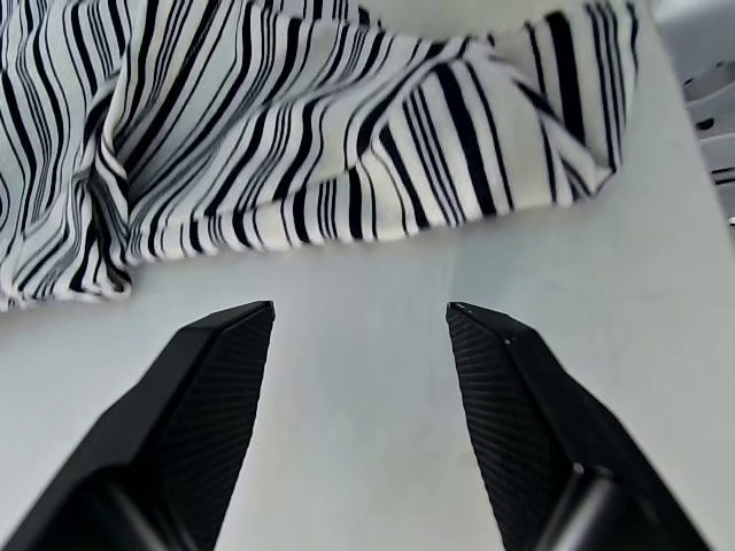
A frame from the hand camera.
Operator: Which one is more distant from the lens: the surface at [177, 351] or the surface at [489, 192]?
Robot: the surface at [489, 192]
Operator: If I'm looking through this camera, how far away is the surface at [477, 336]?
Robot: 7.8 cm
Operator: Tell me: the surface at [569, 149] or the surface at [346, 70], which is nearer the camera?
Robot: the surface at [569, 149]
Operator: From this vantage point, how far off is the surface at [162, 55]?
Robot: 15.8 cm
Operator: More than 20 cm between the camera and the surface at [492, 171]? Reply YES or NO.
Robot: NO
